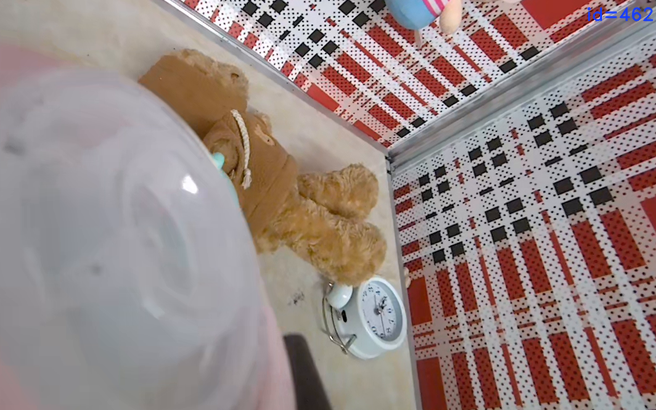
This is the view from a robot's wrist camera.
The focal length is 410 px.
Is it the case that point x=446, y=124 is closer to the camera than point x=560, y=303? No.
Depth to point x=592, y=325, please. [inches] Its depth is about 22.8 inches.
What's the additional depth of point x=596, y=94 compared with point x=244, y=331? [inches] 22.2 inches behind.
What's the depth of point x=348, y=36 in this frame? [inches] Approximately 25.6 inches.
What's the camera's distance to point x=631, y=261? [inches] Roughly 22.3 inches.
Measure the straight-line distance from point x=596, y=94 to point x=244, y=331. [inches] I'd say 27.9 inches.
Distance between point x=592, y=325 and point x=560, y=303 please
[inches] I'd say 1.5 inches.
